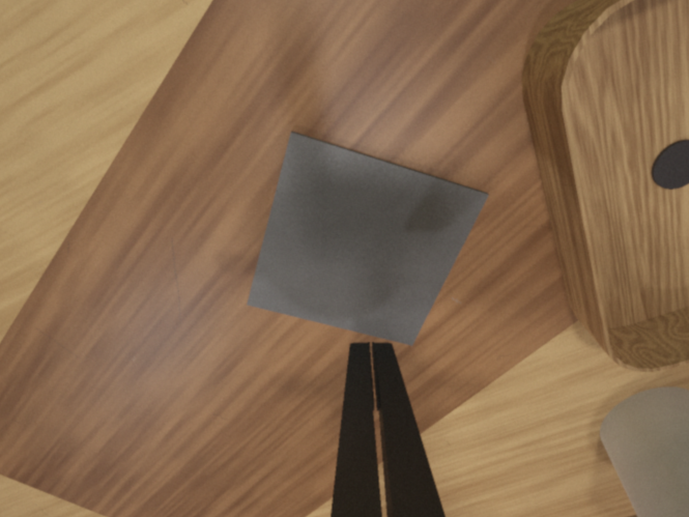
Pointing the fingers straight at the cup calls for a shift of one hundred fifty-two millimetres to the right and seventy-eight millimetres down.
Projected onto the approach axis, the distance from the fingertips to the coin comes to forty millimetres.
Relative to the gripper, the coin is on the right.
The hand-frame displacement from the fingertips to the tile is three millimetres to the left, twenty-six millimetres up and forty millimetres forward.
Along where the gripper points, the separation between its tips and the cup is six millimetres.
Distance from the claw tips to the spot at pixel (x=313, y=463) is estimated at one hundred forty-five millimetres.
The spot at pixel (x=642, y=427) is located one hundred seventy-four millimetres from the end effector's fingertips.
